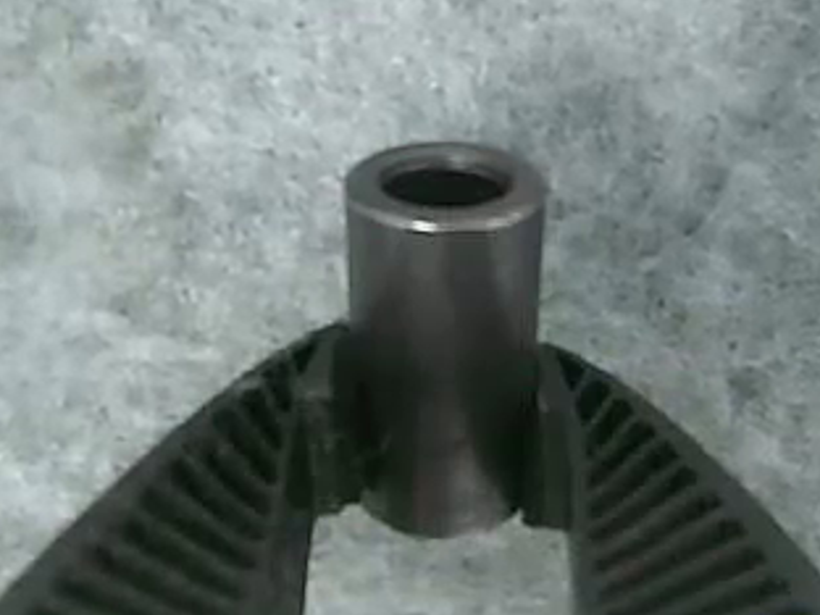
Q: Tell me how wide the black sleeve is. [millimeters] Just the number.
A: 18
Q: What is the length of the black sleeve at its widest or tallest, whichever is longer? [millimeters] Just the number.
A: 41
